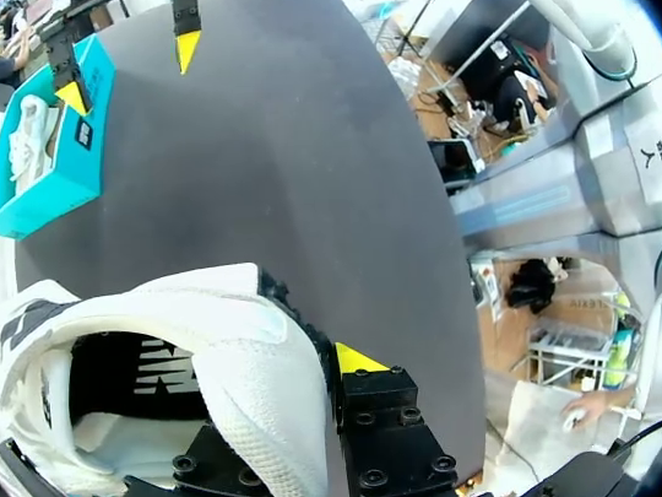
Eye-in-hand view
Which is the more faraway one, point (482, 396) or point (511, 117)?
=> Point (511, 117).
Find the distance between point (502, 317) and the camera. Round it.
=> 139 centimetres.
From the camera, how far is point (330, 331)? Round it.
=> 39 centimetres.
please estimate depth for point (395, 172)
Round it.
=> 46 centimetres.
